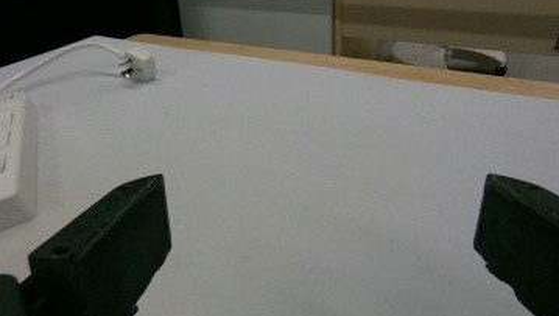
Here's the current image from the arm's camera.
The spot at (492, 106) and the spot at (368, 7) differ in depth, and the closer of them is the spot at (492, 106).
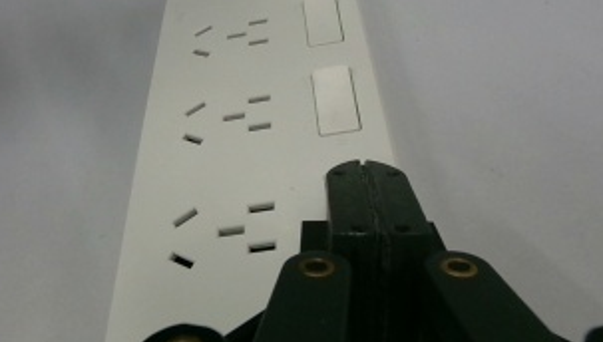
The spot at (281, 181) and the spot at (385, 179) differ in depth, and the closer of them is the spot at (385, 179).
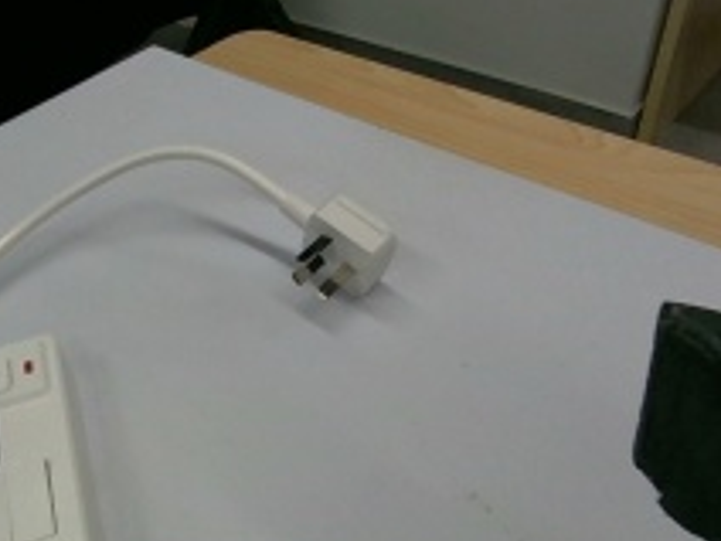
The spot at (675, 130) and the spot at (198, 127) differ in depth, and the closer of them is the spot at (198, 127).
